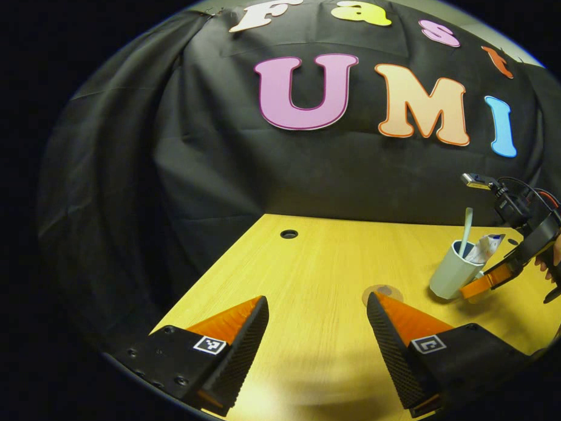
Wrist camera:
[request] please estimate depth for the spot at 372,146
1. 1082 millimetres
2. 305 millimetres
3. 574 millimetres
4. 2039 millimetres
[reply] 3.
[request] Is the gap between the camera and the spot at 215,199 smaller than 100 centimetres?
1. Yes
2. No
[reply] 1.
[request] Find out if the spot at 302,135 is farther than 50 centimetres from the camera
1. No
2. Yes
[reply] 2.
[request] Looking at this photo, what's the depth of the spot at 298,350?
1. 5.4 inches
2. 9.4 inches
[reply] 2.
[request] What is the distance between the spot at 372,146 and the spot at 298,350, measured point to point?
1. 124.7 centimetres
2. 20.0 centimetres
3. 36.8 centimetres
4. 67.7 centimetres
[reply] 4.
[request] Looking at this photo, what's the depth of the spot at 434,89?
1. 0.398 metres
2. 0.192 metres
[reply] 1.
